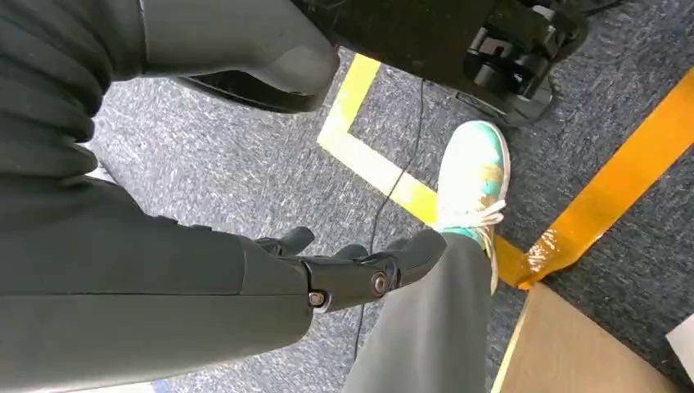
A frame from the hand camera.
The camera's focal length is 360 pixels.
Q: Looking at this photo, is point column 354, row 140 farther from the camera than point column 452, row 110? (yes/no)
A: yes
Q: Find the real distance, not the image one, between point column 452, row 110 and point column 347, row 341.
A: 55.2 cm
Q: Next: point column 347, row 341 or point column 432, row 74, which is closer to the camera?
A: point column 432, row 74
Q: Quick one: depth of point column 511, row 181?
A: 58.8 cm
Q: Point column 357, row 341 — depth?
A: 79.9 cm
